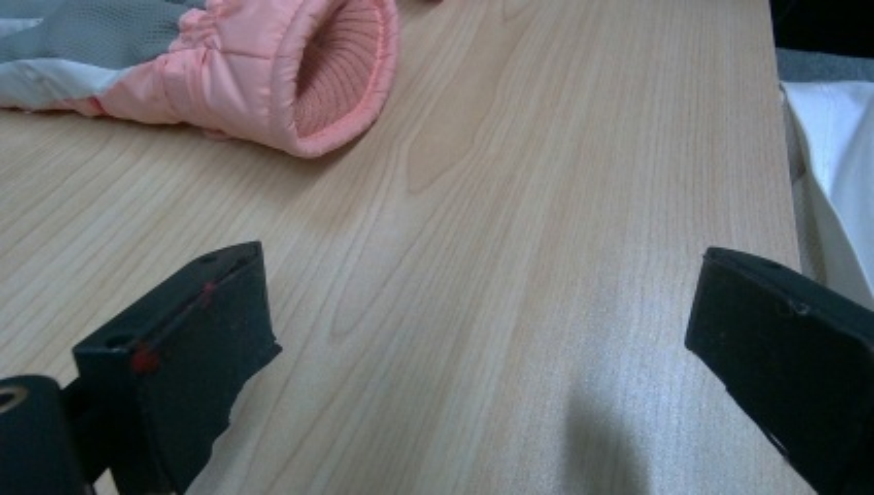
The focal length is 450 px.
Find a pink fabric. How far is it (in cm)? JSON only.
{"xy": [275, 73], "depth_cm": 13.9}
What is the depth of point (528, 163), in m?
0.169
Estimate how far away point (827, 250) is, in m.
0.165
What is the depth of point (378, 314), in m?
0.133
